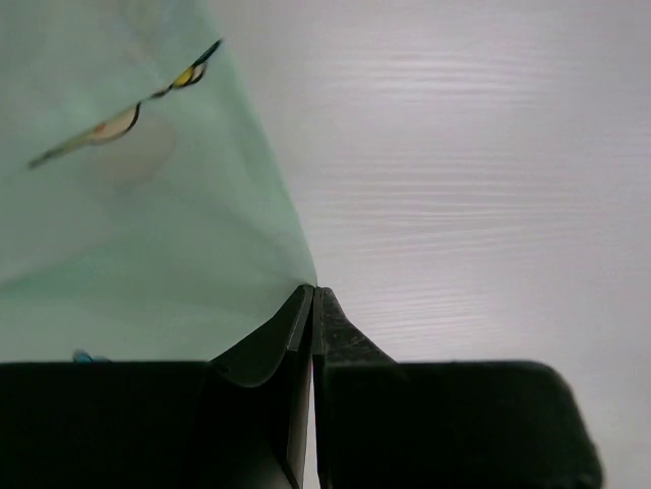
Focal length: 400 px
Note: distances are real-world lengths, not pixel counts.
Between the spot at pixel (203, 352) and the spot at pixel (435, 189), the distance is 138 mm.
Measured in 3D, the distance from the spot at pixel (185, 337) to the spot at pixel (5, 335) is 84 mm.
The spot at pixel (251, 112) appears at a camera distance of 163 mm.
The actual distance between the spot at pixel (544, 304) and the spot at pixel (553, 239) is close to 36 mm.
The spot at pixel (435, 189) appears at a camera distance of 187 mm.
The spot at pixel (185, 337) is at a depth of 195 mm.
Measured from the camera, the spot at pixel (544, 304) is 211 mm away.
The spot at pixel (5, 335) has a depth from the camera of 187 mm.
